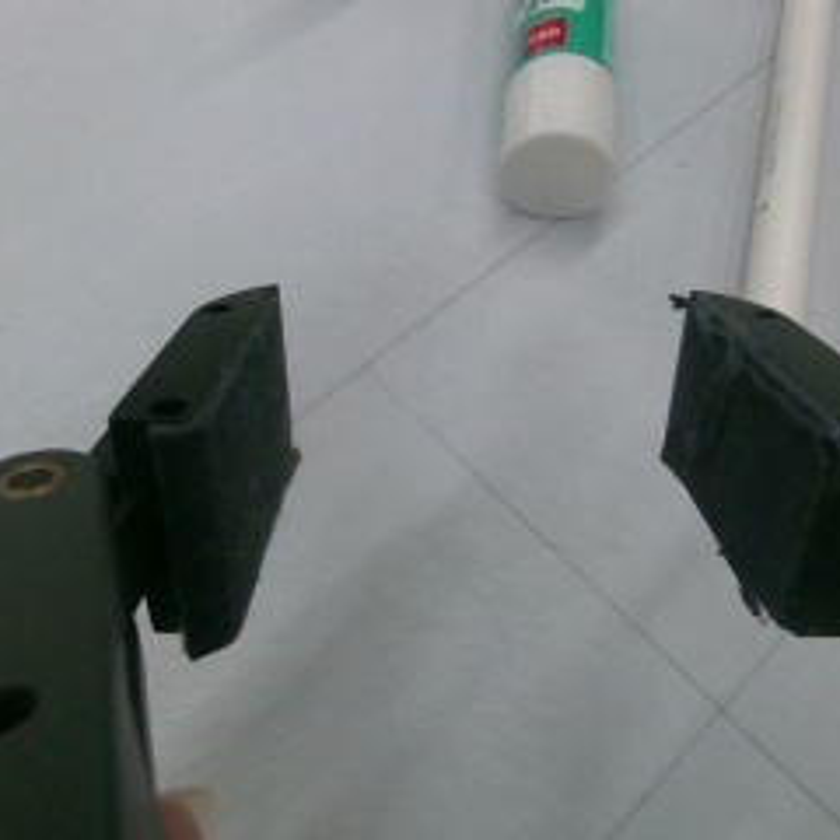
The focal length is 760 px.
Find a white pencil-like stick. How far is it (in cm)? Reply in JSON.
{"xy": [789, 159], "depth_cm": 17.1}
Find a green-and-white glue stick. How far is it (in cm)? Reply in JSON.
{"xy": [558, 82], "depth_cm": 16.4}
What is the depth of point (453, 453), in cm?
14.9
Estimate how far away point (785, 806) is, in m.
0.117
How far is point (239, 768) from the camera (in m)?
0.122
